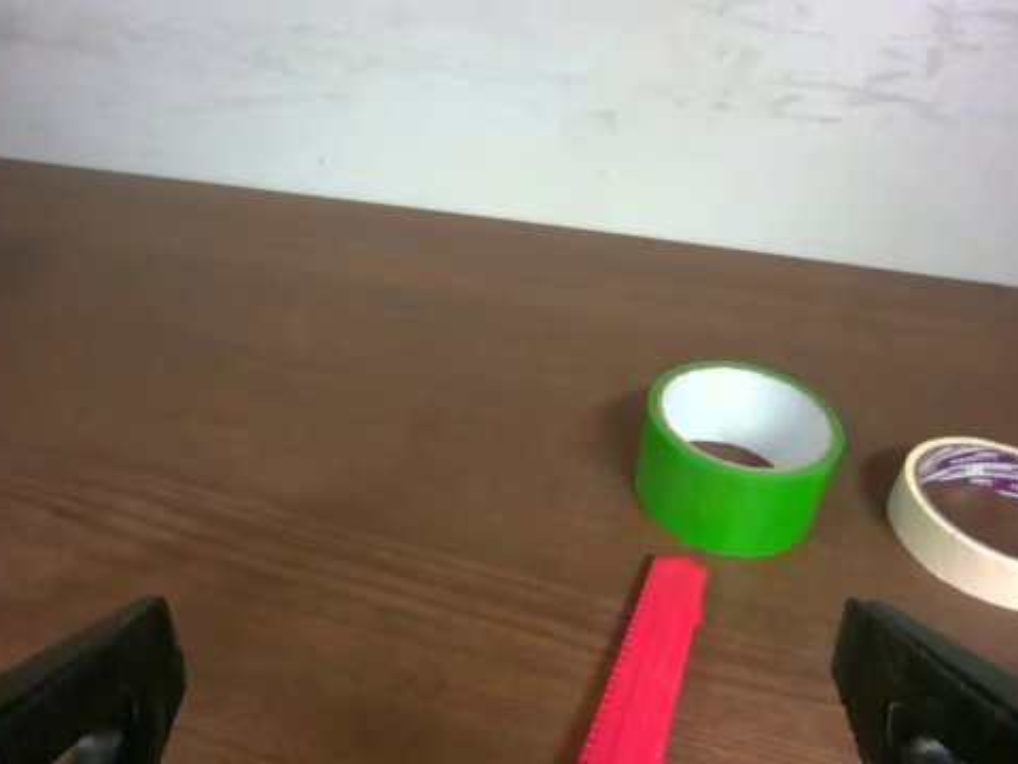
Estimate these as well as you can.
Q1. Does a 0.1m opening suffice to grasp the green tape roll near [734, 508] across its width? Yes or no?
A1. Yes

